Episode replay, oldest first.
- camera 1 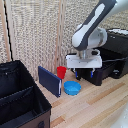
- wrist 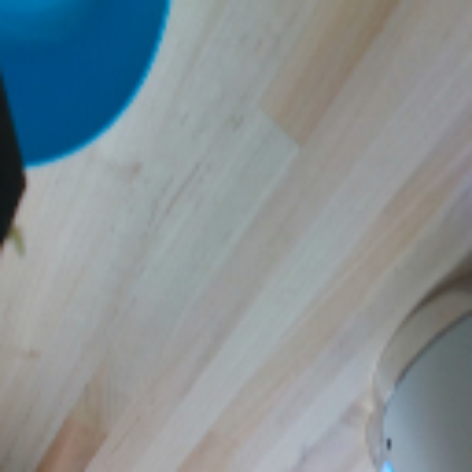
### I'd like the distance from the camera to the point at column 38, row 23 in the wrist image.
It's about 182 mm away.

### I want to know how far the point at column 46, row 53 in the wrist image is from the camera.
181 mm.

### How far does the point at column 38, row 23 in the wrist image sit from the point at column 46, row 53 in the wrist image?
Close to 10 mm.

